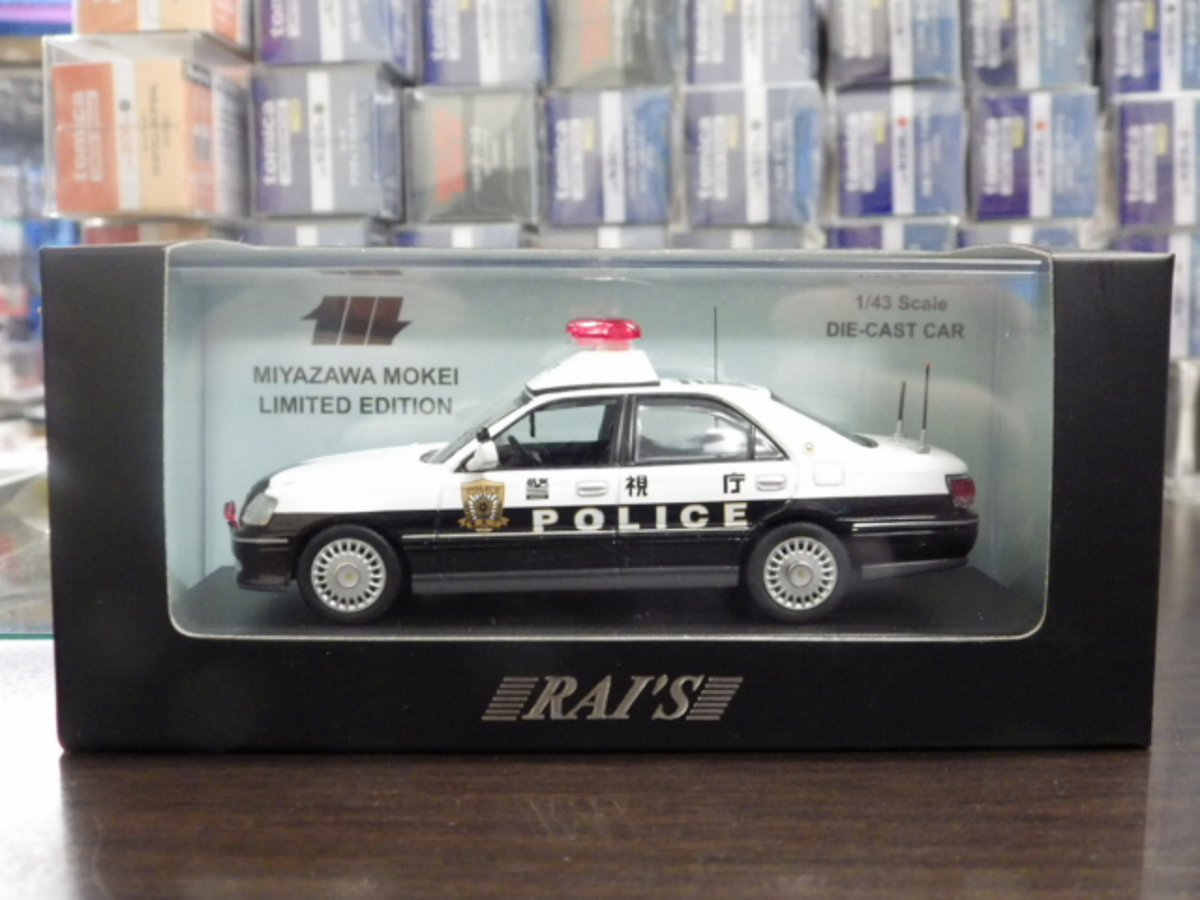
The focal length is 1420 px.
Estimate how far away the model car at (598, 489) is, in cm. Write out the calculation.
Opposite edges: (224, 513), (977, 513)
Physical span ≈ 11.7 cm
Span in pixels = 977 - 224 = 753 px
Depth = focal length * physical span / span in pixels = 1420 * 11.7 / 753 = 22.1 cm
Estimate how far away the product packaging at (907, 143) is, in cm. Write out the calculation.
Opposite edges: (905, 84), (904, 215)
Physical span ≈ 4.5 cm
Span in pixels = sqrt((905 - 904)^2 + (215 - 84)^2) = 131 px
Depth = focal length * physical span / span in pixels = 1420 * 4.5 / 131 = 48.8 cm
